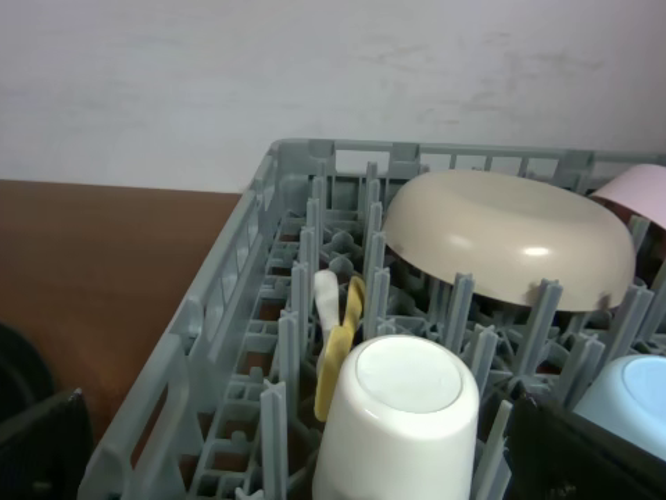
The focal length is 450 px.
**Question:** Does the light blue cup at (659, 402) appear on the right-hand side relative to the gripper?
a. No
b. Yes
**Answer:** b. Yes

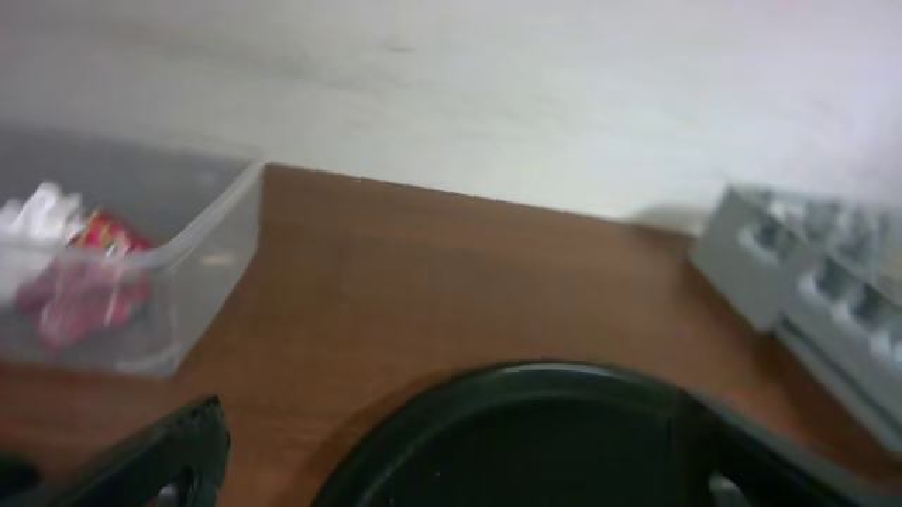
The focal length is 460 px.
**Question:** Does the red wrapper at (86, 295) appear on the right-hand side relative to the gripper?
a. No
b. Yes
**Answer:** a. No

